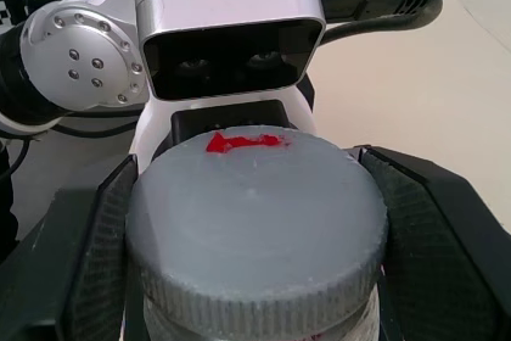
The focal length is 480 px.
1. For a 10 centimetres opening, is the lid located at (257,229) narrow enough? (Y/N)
Y
